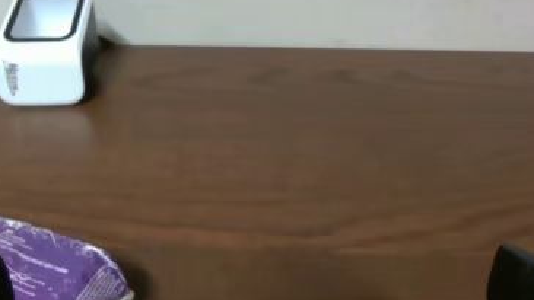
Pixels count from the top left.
From the hand's current position, the purple packet is to the left.
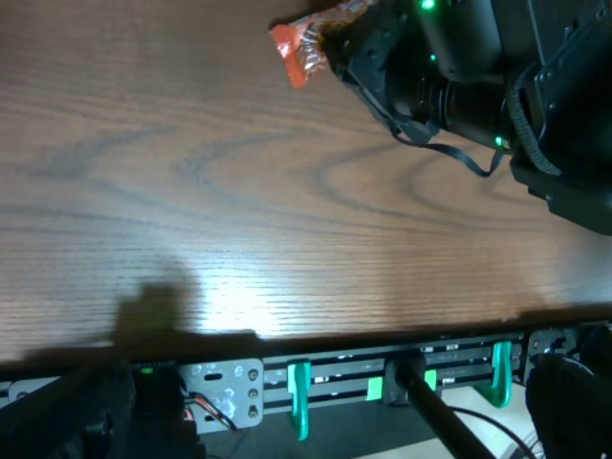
From the hand's current position, the snack packet is to the left.
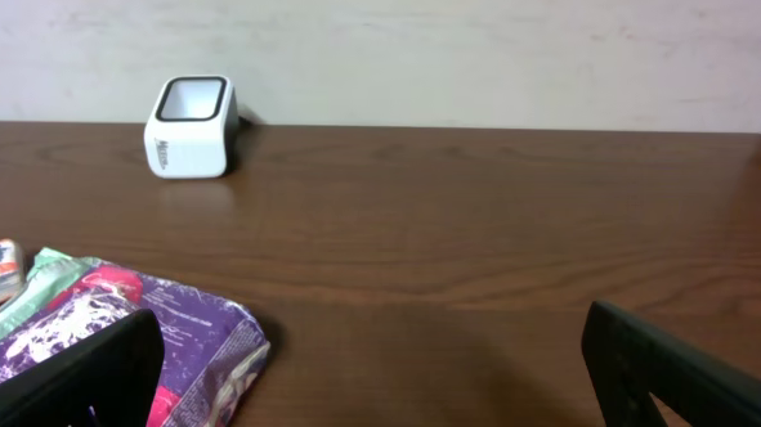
From the hand's current position, the purple packet is to the left.
